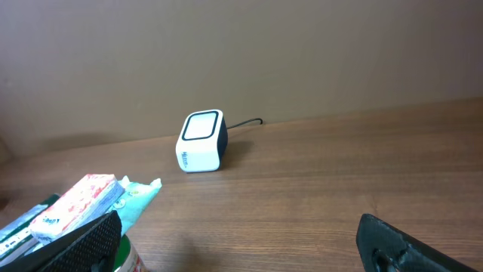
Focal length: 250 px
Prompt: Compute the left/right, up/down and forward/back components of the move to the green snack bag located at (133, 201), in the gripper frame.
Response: 11.4 cm to the left, 10.1 cm down, 13.5 cm forward

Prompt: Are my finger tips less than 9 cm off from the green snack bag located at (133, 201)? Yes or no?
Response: No

